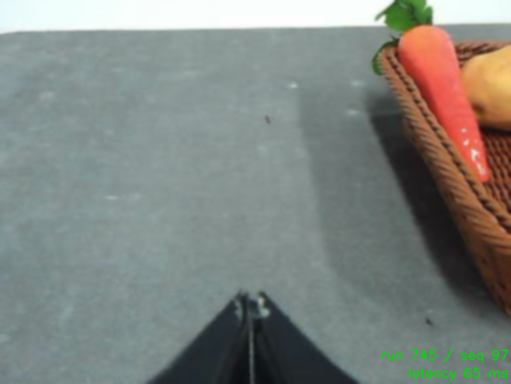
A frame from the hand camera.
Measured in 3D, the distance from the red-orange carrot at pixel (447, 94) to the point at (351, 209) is 108 mm.
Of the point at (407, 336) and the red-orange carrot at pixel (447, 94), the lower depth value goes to the point at (407, 336).
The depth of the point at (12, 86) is 569 mm.
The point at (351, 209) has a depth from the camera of 379 mm.
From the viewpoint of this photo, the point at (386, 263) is 333 mm away.
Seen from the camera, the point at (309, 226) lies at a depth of 364 mm.
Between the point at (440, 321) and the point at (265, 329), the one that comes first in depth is the point at (265, 329).
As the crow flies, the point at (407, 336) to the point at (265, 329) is 196 mm.
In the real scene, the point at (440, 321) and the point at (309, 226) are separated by 100 mm, point to point.
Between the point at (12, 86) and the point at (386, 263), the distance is 412 mm.
